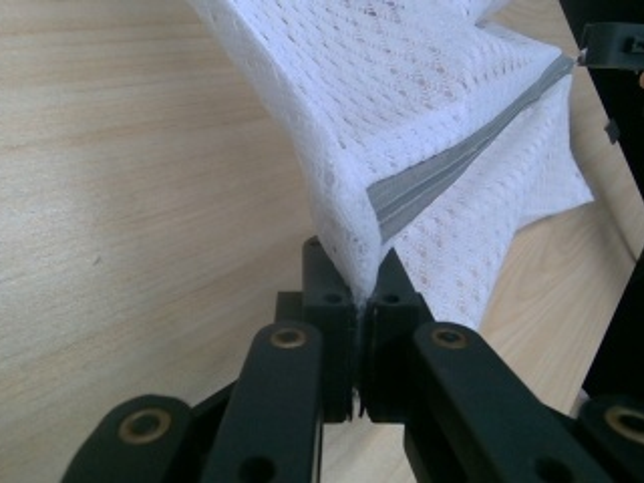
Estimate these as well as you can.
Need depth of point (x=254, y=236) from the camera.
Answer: Roughly 136 millimetres
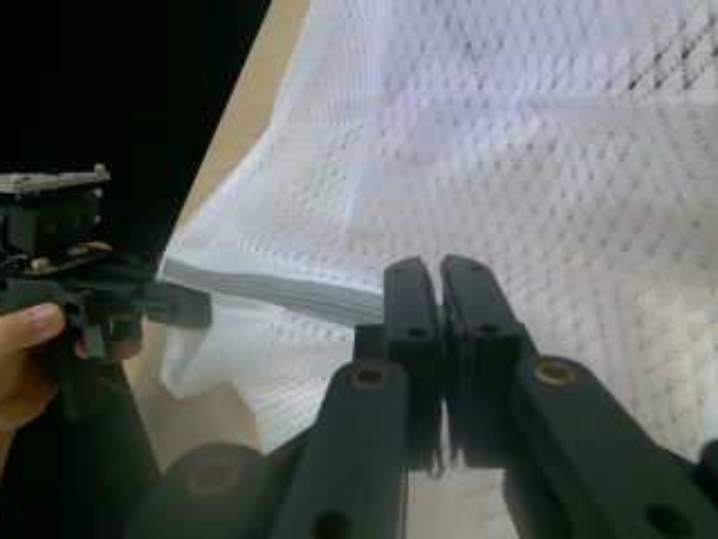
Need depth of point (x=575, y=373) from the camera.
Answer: Roughly 66 millimetres
